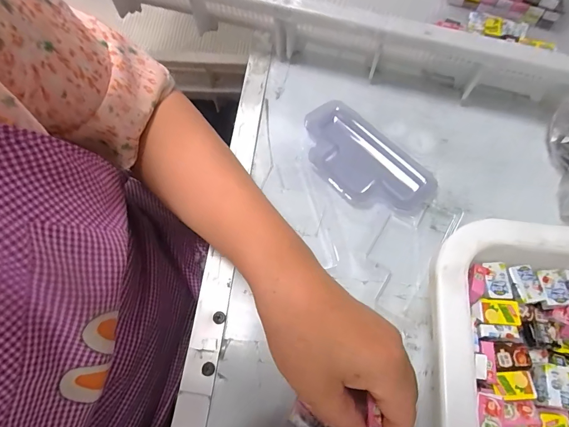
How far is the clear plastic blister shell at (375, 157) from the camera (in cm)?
33.0
